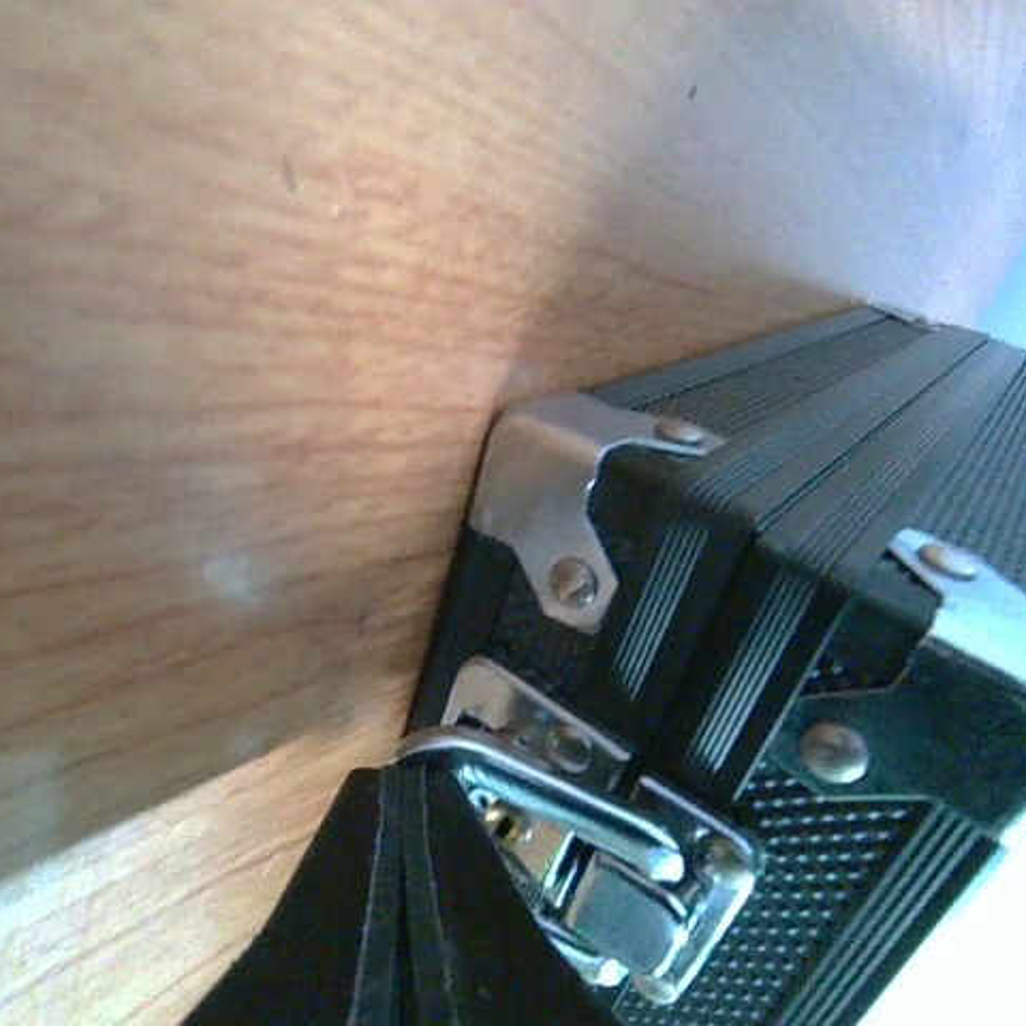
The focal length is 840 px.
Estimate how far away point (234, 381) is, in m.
0.07
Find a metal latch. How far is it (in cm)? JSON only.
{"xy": [635, 881], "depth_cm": 9.3}
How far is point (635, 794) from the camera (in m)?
0.10
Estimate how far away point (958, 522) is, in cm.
10.1
